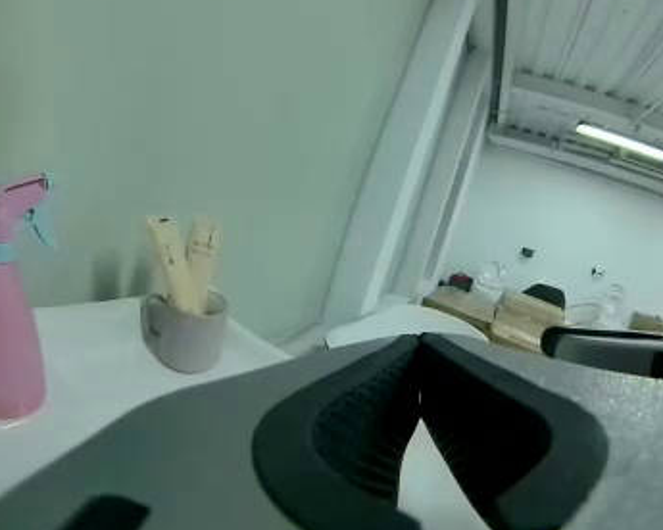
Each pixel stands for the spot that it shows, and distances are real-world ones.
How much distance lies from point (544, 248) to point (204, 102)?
14.693 ft

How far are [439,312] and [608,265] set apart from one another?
138.46 inches

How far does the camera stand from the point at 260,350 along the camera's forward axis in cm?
50.6

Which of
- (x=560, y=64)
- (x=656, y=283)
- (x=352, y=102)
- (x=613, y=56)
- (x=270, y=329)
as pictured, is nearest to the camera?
(x=352, y=102)

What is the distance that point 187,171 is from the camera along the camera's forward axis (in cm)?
56.5

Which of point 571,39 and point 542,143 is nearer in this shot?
point 571,39

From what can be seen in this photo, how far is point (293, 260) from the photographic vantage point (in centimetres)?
103.3

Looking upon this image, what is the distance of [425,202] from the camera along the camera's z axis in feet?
7.039

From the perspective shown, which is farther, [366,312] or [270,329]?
[366,312]

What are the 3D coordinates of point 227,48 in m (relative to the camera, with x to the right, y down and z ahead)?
(-0.237, -0.407, 0.489)

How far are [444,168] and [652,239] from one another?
3928mm

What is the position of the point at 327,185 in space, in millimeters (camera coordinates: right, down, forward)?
(-21, -280, 1027)

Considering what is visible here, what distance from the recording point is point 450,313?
1.885 metres

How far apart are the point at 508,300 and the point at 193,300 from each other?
243.3cm

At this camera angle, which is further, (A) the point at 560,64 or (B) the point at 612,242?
(B) the point at 612,242

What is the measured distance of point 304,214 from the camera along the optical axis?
3.239ft

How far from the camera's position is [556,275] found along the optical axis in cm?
348.0

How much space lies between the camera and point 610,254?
120.22 inches

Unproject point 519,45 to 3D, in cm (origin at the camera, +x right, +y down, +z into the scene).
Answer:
(171.3, -207.3, 181.9)

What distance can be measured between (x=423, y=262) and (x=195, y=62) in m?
2.021

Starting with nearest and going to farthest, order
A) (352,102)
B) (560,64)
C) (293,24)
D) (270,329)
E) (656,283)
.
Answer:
(293,24), (352,102), (270,329), (560,64), (656,283)

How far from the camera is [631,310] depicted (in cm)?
298.4

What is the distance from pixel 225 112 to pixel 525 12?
2588mm
